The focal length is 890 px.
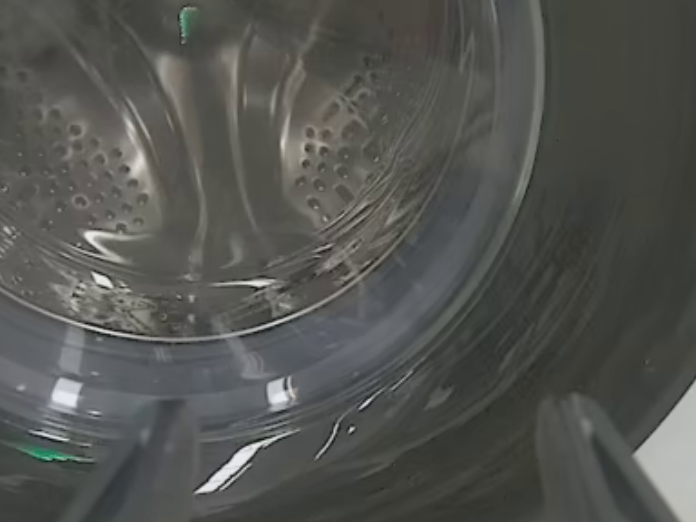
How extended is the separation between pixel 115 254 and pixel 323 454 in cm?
13.3

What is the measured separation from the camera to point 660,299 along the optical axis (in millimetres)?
353

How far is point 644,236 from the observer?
0.344m

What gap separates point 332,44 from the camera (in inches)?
14.19

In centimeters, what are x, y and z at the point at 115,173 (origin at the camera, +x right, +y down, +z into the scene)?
(-10.3, -3.9, 39.3)

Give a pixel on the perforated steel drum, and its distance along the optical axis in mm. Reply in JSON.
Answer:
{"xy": [73, 193], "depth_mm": 397}

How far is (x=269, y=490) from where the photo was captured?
0.393 meters

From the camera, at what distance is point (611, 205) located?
0.342 meters

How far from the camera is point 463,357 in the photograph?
0.378 m

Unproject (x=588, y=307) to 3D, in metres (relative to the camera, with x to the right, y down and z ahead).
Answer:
(0.099, 0.020, 0.358)

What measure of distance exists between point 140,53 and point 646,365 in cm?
24.7

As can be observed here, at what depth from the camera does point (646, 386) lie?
36.4 cm

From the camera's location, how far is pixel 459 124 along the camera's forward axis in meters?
0.365

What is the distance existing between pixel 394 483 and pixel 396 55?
7.25 inches
